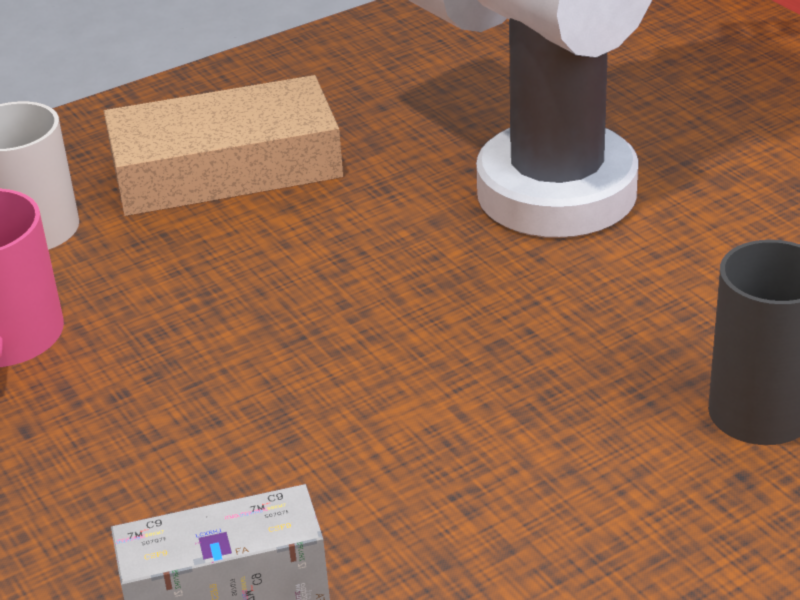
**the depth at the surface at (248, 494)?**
101.1 centimeters

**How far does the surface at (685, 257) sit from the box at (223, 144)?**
36.4 centimeters

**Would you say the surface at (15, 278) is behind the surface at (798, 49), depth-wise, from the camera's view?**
No

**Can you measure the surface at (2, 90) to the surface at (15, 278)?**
183.9 centimeters

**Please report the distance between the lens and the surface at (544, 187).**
120.9 centimeters

